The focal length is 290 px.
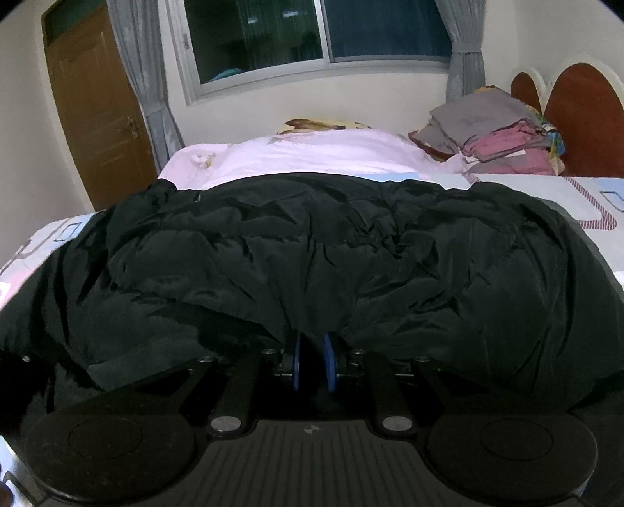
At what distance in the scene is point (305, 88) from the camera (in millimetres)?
1426

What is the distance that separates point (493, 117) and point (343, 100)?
2.768 ft

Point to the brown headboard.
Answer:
[577, 116]

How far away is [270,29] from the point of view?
1.231m

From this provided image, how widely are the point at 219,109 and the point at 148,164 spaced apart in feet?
2.057

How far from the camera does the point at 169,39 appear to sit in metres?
1.166

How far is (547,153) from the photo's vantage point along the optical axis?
2.793 ft

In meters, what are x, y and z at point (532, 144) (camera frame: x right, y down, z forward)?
(0.890, -0.498, 0.852)

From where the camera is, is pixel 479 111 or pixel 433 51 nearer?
pixel 479 111

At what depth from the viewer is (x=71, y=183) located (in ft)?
5.362

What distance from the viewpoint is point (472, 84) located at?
123.0cm

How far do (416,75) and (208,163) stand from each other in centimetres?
127.8

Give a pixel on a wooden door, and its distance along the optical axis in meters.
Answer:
(97, 116), 1.377 meters

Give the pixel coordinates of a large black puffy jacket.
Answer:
(312,254)

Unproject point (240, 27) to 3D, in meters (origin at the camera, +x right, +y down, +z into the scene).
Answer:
(-0.428, -1.388, 1.213)

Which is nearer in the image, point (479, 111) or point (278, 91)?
point (479, 111)

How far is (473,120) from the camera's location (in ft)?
3.410

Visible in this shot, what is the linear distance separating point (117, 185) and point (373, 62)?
1901 millimetres

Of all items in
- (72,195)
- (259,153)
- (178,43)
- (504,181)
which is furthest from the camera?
(72,195)

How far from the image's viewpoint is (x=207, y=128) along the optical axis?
1569 mm

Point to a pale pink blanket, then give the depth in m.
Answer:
(312, 155), 0.600 m
